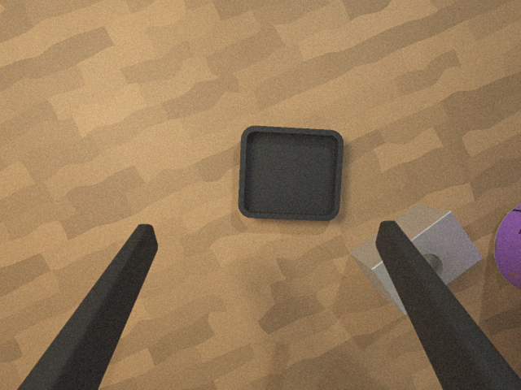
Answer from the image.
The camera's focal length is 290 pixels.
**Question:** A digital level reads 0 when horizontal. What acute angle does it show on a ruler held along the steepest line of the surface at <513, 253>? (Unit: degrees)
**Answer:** 90 deg

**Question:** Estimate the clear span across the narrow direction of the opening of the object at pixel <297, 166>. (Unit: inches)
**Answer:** 2.2 in

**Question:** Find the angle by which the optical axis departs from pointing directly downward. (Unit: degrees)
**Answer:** 5 deg

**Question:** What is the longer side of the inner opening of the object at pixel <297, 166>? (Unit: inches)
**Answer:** 2.5 in

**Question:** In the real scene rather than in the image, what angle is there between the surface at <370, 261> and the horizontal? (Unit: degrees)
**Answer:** 90 deg

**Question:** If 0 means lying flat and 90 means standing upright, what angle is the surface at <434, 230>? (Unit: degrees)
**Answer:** 1 deg

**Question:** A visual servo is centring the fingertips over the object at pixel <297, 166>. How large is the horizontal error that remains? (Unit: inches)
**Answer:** 1.4 in

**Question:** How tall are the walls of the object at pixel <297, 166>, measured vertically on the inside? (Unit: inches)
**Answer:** 0.3 in

